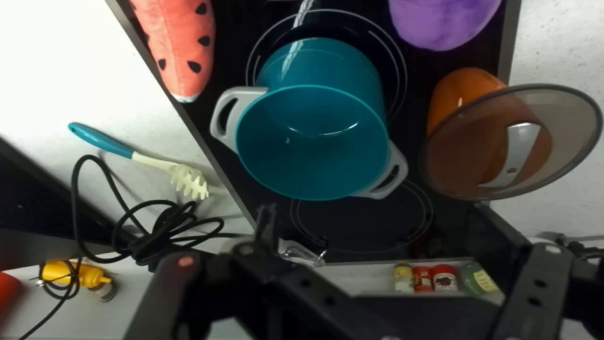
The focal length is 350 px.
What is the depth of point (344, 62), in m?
0.240
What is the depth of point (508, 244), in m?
0.126
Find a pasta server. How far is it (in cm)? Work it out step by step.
Pixel: (187, 177)
Opposite edges: (69, 129), (208, 190)
Size in the image = √((208 - 69)² + (190 - 129)²) = 152 px
Physical size ≈ 16.4 cm
Depth = focal length · physical size / size in the image = 350 · 16.4 / 152 = 37.8 cm
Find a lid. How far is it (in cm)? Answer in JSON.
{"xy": [519, 136], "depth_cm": 21.5}
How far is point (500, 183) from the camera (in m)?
0.245
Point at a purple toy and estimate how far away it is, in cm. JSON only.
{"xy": [437, 24], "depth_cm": 20.0}
